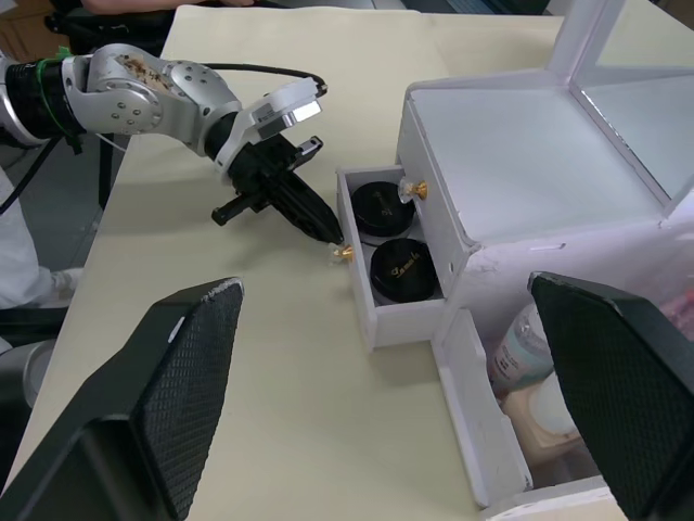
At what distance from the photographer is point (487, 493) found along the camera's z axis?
0.247 metres

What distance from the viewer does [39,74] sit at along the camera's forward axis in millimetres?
314

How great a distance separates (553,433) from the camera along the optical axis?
0.707 feet

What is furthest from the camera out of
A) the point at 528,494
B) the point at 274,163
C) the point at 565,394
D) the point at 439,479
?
the point at 274,163

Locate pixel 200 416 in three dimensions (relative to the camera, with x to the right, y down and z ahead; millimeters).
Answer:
(-25, 28, 74)

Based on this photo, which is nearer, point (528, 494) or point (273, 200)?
point (528, 494)

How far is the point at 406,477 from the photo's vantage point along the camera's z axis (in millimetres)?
270

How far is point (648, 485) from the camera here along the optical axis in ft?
0.212

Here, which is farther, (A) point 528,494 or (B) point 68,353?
(B) point 68,353

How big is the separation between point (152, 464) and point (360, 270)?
0.832 feet

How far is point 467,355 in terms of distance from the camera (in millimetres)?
265

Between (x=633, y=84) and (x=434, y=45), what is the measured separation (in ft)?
1.262

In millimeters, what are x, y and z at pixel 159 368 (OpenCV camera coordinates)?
(-27, 17, 61)

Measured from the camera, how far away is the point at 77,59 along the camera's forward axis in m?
0.322

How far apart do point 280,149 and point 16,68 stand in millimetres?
202

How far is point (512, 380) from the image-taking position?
10.12 inches

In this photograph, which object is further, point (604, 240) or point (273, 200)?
point (273, 200)

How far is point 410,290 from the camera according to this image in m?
0.312

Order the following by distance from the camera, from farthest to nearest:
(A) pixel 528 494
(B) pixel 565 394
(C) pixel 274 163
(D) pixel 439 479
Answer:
(C) pixel 274 163
(D) pixel 439 479
(A) pixel 528 494
(B) pixel 565 394

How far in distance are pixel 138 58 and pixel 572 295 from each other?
36.1 centimetres

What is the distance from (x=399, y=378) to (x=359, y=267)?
8.6cm

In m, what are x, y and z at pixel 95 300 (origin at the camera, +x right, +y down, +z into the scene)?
(-0.198, 0.037, 0.337)
